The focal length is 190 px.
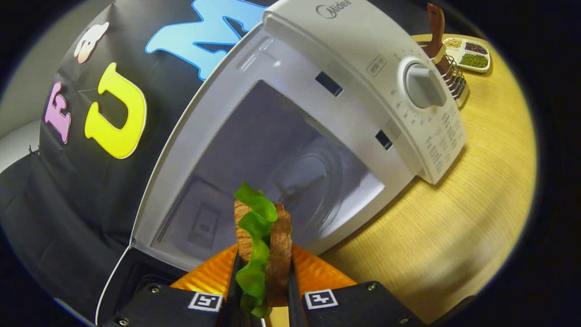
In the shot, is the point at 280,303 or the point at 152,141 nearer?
the point at 280,303

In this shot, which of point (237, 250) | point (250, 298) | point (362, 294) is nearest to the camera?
point (362, 294)

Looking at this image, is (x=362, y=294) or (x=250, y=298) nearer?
(x=362, y=294)

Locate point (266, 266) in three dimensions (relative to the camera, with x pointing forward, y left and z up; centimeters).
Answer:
(9.1, 1.2, -6.8)

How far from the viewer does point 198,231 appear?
22.4cm

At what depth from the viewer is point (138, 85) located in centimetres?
33.2

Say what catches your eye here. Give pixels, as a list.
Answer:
- microwave oven [352, 44]
- food [260, 239]

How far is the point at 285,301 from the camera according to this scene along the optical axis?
0.266ft

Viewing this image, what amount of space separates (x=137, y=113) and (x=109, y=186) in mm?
372

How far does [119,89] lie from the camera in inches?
12.48

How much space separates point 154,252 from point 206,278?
0.587ft

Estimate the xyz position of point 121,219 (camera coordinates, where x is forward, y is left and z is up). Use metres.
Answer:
(0.476, 0.677, -0.260)

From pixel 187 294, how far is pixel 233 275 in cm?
3.5

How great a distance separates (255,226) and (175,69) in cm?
47.7

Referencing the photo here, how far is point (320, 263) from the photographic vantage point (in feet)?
0.331

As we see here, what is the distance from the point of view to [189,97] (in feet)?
1.238

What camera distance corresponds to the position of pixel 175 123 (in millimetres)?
397

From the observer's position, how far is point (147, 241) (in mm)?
165
